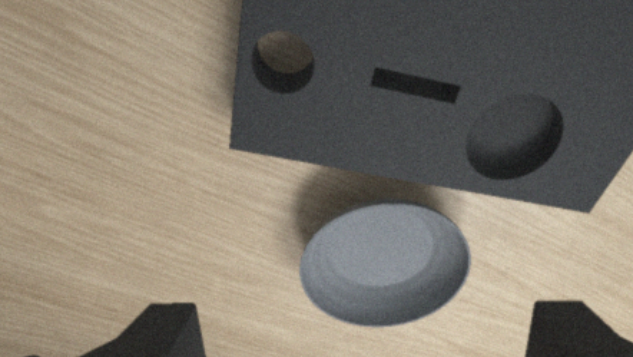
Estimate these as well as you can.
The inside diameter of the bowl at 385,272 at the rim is 3.5 inches.
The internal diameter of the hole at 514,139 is 1.7 inches.
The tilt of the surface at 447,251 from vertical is 53°.
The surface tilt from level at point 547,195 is 0°.
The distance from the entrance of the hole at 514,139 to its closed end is 0.5 inches.
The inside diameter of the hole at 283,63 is 1.0 inches.
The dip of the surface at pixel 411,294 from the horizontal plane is 38°.
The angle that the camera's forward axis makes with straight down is 33°.
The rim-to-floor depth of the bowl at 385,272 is 0.7 inches.
